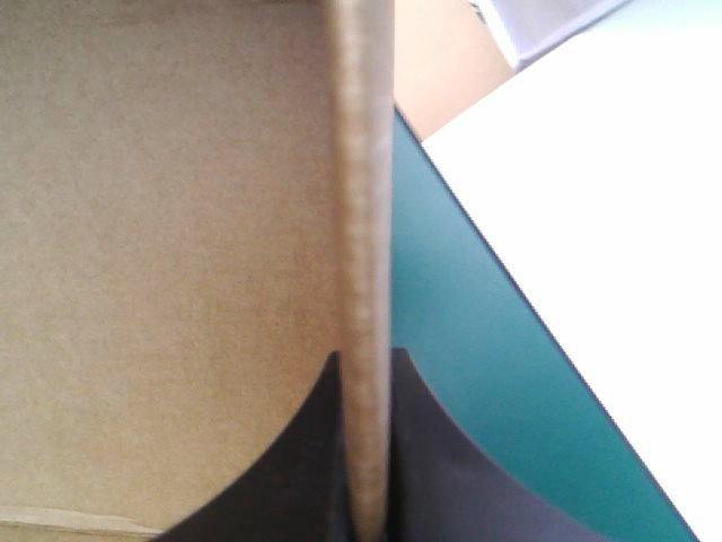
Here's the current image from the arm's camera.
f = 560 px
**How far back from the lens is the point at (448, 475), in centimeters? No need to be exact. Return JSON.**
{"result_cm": 7}

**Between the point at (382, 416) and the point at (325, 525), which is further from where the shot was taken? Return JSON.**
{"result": "point at (382, 416)"}

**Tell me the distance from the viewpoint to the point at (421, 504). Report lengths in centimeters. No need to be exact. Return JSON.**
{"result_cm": 7}

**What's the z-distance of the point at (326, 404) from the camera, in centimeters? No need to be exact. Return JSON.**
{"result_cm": 9}

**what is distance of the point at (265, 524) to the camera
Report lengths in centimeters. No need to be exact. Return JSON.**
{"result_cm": 6}

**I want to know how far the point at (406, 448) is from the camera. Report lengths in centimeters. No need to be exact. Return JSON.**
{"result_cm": 8}

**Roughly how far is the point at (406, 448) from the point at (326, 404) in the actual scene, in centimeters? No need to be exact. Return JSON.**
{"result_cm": 2}

